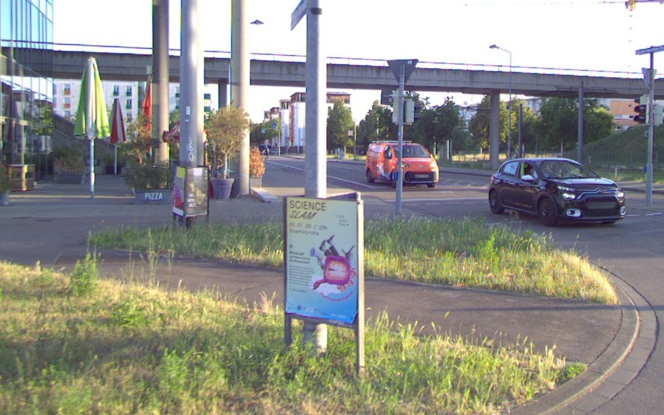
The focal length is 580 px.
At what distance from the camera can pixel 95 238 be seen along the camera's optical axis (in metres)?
9.82

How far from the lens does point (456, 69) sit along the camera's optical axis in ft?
134

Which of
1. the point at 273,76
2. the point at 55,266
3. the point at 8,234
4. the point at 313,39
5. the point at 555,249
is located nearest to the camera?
the point at 313,39

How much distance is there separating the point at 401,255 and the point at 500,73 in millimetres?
36806

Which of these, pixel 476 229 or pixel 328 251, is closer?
pixel 328 251

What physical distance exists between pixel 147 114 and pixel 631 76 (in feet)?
130

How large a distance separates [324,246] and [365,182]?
17.5 metres

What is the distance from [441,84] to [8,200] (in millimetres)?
30626

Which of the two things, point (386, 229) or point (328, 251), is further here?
point (386, 229)

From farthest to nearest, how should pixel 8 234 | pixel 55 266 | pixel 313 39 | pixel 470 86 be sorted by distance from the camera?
pixel 470 86 > pixel 8 234 > pixel 55 266 > pixel 313 39

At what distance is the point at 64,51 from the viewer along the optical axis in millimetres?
34326

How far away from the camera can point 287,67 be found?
124 feet

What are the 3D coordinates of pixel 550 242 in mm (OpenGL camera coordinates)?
(3465, -530, -9112)

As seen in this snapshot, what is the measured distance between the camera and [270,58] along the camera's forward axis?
123ft

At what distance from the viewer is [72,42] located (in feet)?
113

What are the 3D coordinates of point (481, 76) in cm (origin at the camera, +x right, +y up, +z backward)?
(1095, 923, -4134)

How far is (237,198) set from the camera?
1748 centimetres

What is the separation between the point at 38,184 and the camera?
80.7 ft

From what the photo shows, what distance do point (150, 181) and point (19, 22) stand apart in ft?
36.6

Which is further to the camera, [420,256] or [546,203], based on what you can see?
[546,203]

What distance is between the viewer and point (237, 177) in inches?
712

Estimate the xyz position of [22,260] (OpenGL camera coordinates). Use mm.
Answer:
(-4255, -691, -8067)

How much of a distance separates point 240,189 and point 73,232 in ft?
25.8
